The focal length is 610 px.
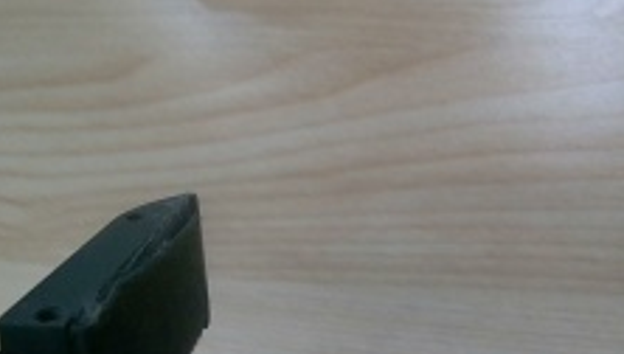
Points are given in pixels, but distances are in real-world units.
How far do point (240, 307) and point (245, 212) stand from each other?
0.029 meters

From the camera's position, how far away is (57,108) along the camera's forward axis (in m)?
0.213

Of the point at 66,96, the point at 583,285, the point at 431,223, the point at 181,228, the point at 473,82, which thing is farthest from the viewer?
the point at 66,96

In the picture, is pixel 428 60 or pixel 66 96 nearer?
pixel 428 60

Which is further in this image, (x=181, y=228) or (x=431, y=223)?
(x=431, y=223)

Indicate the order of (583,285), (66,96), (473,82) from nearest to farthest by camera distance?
(583,285)
(473,82)
(66,96)

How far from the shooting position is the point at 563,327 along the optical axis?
4.66 inches

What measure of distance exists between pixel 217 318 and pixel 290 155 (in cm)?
5.1

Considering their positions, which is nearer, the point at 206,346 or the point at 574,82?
the point at 206,346

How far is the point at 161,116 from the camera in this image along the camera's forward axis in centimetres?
19.7

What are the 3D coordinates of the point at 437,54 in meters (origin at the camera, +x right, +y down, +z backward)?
(0.039, -0.038, -0.186)

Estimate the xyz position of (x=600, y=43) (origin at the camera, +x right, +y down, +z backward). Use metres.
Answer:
(0.085, -0.040, -0.171)

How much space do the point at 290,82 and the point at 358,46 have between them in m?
0.025

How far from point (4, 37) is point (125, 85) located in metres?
0.073

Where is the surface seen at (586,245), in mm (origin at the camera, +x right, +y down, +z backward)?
(61, 15, -129)

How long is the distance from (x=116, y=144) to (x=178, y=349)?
0.387 ft

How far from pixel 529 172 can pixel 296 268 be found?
6.2 centimetres

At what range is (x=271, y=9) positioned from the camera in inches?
8.82

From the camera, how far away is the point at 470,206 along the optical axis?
0.144m

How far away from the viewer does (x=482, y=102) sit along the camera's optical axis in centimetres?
16.7

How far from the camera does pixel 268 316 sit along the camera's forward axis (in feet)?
0.456

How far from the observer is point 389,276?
0.137 meters

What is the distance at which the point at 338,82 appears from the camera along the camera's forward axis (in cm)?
18.8
